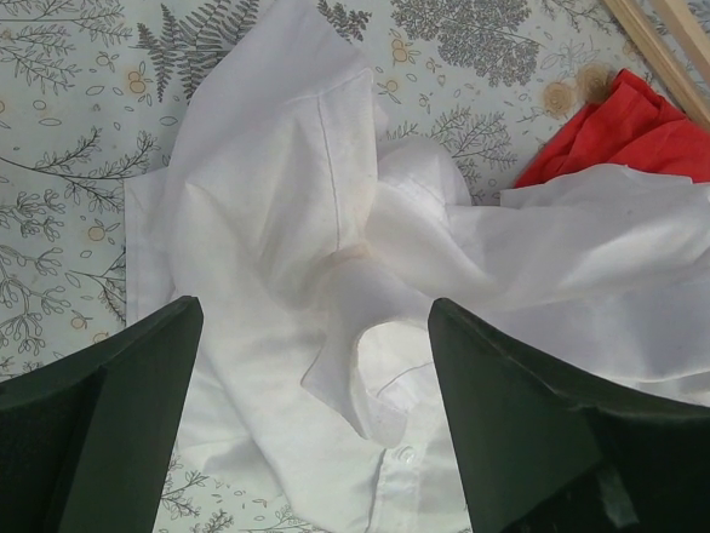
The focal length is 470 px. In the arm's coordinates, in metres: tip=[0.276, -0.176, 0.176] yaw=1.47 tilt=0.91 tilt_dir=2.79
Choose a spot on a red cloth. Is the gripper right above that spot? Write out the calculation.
Red cloth: pixel (635, 130)
Where the gripper would land: (266, 287)
Error right in the image ≈ 0.310 m
Error up in the image ≈ 0.114 m
Image right, in the arm's axes = (cos(yaw), sin(yaw)) = (cos(1.47), sin(1.47)) = (0.101, 0.995)
Image up, in the arm's axes = (-sin(yaw), cos(yaw)) = (-0.995, 0.101)
Move = error right × image right + error up × image up = 0.310 × (0.101, 0.995) + 0.114 × (-0.995, 0.101) = (-0.082, 0.320) m
Target = tip + move = (0.276, -0.176) + (-0.082, 0.320) = (0.194, 0.144) m
Distance to move = √((-0.082)² + 0.320²) = 0.330 m
Lined up (within 0.02 m)? 0.330 ≥ 0.02, so no
